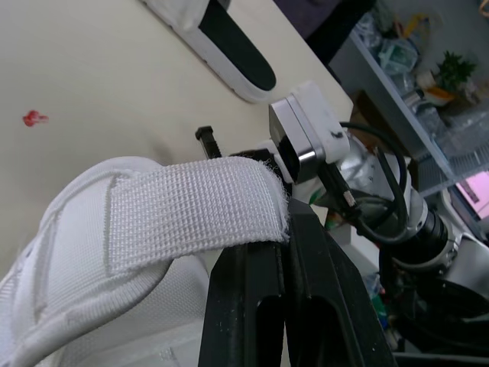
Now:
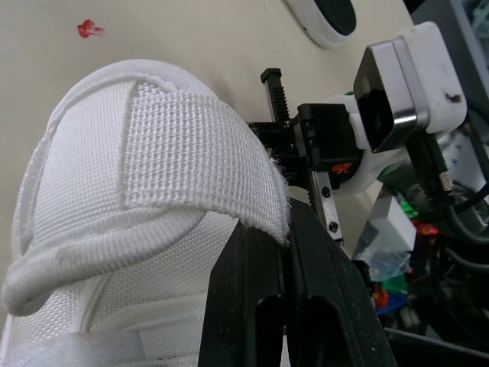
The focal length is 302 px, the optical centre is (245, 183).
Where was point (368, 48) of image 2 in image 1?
[270, 105]
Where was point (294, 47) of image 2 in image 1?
[225, 106]
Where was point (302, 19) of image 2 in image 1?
[229, 82]
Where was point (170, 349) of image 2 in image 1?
out of view
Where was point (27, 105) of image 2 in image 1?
out of view
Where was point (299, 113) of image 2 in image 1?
hidden
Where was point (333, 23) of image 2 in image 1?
[256, 83]
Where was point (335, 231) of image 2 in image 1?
hidden
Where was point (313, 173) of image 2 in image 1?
hidden
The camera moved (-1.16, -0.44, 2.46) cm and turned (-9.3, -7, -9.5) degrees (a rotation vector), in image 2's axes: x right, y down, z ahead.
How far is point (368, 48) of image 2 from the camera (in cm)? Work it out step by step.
In image 1: (270, 105)
Lens distortion: small
With the camera's turn undone = (270, 105) rotated by (9.3, 7, 9.5) degrees = (328, 57)
Parallax in x = 328 - 368 = -40 px
Pixels from centre = 328 - 245 = 83 px
Depth = (focal length × move right - pixels from centre × move ahead) / parallax = (302 × (-1.16) - 83 × 2.46) / (-40) = (-350.32 - 204.18) / (-40) = -554.5 / (-40) = 13.9 cm
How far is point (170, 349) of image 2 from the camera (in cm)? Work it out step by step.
In image 1: out of view, so can't triangulate
Estimated depth ≈ 10.0 cm
